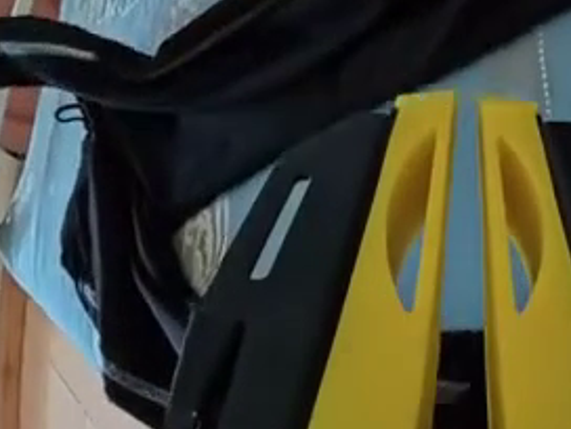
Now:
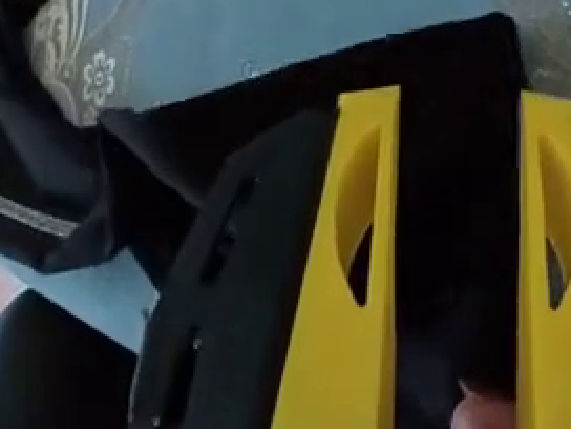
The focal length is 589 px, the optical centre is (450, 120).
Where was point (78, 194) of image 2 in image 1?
hidden
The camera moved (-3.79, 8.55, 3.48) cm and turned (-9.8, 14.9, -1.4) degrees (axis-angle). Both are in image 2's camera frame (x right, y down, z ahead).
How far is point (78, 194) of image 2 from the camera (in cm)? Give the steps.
Same point in image 1: hidden, so can't triangulate
Depth by eye: about 30.2 cm
